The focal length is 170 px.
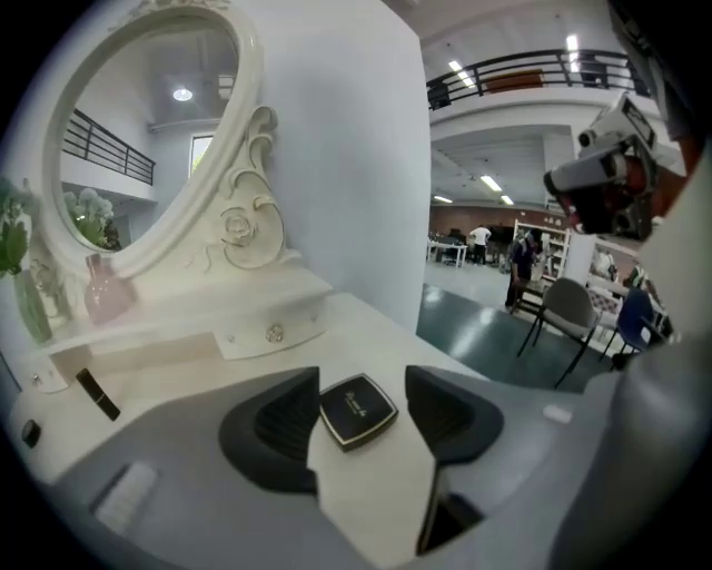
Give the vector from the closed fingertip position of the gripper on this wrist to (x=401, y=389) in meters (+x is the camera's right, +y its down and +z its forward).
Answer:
(0.043, 0.076, 0.074)

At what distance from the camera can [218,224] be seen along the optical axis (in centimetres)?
22.7

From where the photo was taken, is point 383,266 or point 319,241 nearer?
point 319,241

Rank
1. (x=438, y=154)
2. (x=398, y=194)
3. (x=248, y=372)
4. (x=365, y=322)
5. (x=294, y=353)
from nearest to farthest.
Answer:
(x=248, y=372), (x=294, y=353), (x=365, y=322), (x=398, y=194), (x=438, y=154)

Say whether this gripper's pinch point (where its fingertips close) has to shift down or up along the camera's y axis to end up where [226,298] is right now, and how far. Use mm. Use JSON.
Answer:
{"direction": "up", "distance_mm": 32}

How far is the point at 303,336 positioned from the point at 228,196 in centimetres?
27.4

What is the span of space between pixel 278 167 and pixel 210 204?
0.170 metres

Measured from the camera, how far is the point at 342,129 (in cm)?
34.8

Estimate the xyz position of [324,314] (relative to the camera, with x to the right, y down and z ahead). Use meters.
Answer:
(-0.061, 0.053, 0.286)

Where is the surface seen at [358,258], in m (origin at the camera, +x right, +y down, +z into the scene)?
(-0.002, -0.078, 0.501)

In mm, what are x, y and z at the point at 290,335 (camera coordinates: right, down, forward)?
(-105, 79, 241)

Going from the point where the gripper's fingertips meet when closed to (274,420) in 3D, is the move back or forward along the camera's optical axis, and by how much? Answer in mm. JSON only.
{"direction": "back", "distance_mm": 55}

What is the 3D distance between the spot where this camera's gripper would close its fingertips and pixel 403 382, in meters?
0.122

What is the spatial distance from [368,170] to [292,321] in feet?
1.493

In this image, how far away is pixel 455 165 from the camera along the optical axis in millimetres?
3080

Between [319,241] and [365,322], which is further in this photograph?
[319,241]

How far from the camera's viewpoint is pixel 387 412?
0.141 meters

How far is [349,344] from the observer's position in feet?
0.874

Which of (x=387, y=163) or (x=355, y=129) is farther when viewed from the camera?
(x=387, y=163)

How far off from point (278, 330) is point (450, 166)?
466.8 centimetres

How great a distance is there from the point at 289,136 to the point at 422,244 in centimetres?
60.1

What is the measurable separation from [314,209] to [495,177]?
16.968 feet

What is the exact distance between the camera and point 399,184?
20.51 inches

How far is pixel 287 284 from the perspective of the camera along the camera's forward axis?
0.871ft

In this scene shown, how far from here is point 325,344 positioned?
26.3 cm

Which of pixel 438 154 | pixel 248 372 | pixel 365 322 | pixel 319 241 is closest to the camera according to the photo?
pixel 248 372

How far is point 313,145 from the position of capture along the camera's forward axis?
1.070ft
